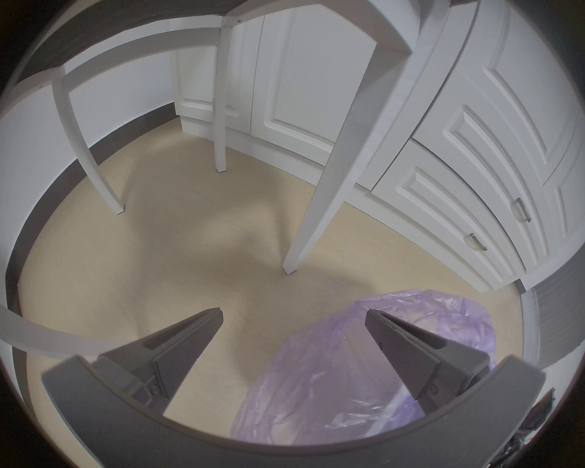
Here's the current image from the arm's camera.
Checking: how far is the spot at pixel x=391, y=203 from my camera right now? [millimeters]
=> Close to 400 millimeters.
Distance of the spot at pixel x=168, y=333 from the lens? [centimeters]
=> It's about 5.1 centimeters away.
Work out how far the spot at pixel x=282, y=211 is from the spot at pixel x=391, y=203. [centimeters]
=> 31.1 centimeters or so.
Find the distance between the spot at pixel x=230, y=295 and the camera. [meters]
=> Somewhere near 0.279 meters.
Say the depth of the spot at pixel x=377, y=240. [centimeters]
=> Its depth is about 43.4 centimeters.
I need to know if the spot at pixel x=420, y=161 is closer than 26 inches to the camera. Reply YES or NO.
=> YES
